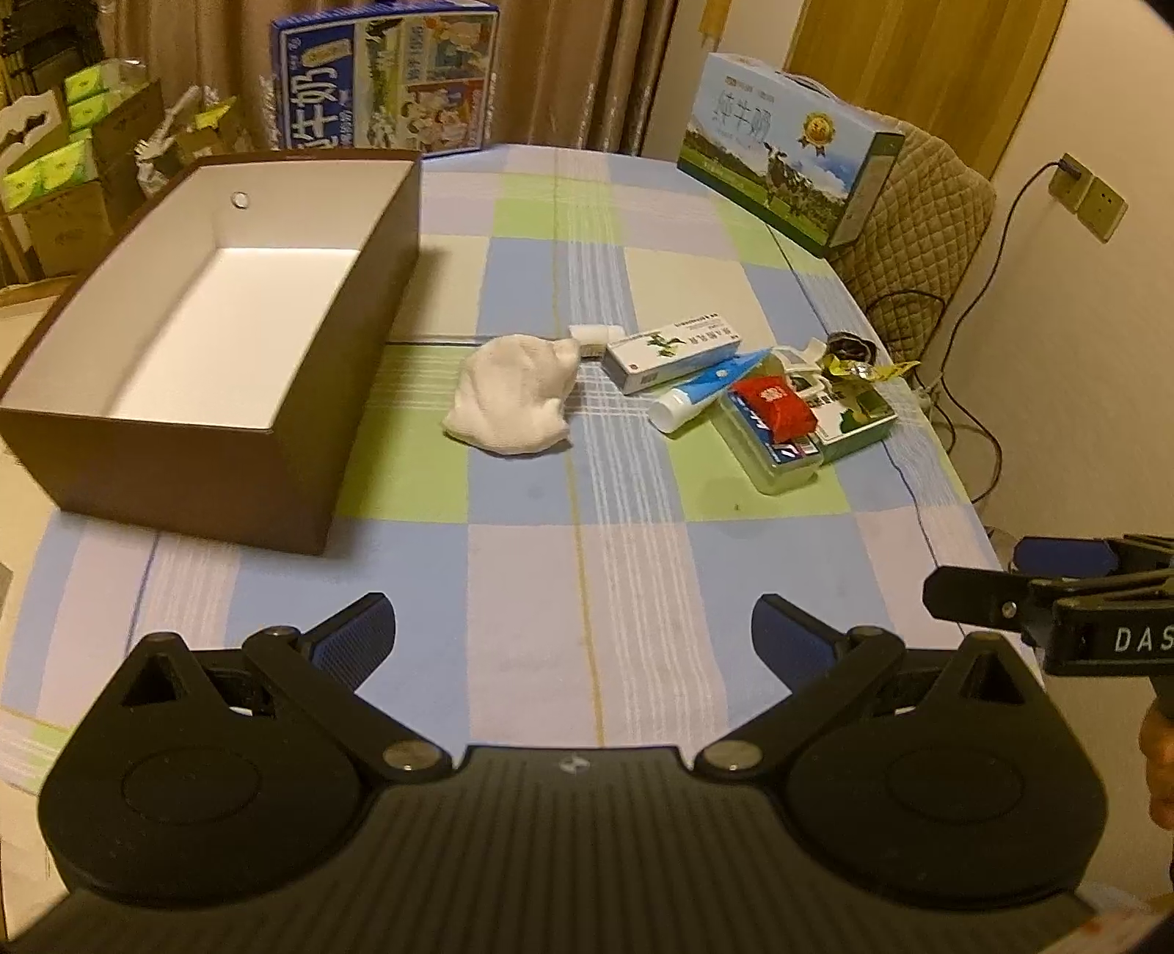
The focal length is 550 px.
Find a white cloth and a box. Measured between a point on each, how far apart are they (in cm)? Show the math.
White cloth: at (515, 382), depth ≈ 36.4 cm
Box: at (193, 385), depth ≈ 36.0 cm
Gap across the image ≈ 26.7 cm
Depth gap = 36.4 - 36.0 = 0.4 cm
Total distance = sqrt(gap across the image^2 + depth gap^2) = sqrt(26.7^2 + 0.4^2) = 26.7 cm
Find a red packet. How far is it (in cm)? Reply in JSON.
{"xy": [772, 398], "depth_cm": 37.4}
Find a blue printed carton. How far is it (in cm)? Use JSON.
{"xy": [381, 74], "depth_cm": 49.9}
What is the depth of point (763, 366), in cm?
44.9
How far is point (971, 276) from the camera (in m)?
0.814
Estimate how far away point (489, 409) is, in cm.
36.2
